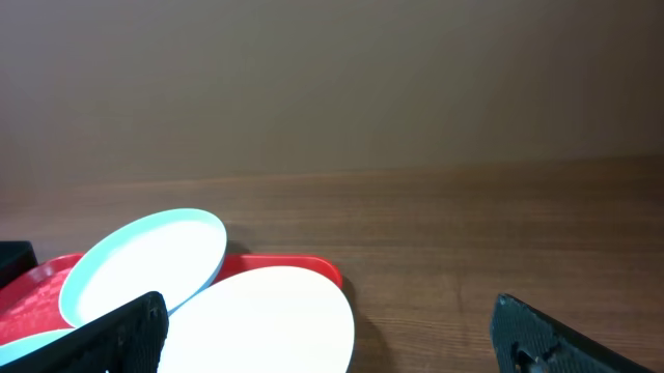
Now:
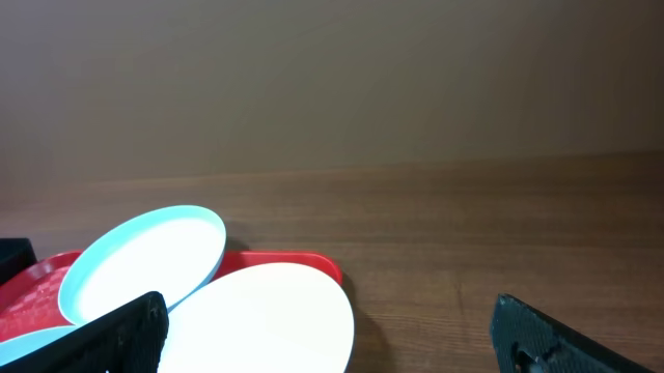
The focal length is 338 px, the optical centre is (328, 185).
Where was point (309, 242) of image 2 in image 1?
[310, 246]
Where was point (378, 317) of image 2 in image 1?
[378, 321]
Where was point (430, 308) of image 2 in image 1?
[430, 311]
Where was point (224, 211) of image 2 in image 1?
[225, 214]
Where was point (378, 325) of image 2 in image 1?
[378, 329]
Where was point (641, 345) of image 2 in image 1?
[641, 349]
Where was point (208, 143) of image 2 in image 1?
[208, 146]
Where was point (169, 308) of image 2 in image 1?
[170, 311]
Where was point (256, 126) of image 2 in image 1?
[257, 130]
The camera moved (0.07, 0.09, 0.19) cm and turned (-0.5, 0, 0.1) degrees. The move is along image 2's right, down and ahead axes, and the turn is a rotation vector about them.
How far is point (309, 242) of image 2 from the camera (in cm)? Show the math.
Match in image 1: (310, 246)
Lens distortion: small
With the camera's turn undone = (310, 246) rotated by (0.5, 0, -0.1) degrees = (310, 243)
Shift in x = 310 − 309 = 1 px, too small to triangulate
Estimated depth ≈ 42.7 cm
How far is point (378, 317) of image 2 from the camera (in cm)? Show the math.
Match in image 1: (378, 321)
Lens distortion: small
With the camera's turn undone = (378, 321) rotated by (0.5, 0, -0.1) degrees = (378, 317)
Shift in x = 378 − 378 = 0 px, too small to triangulate
Estimated depth ≈ 31.0 cm
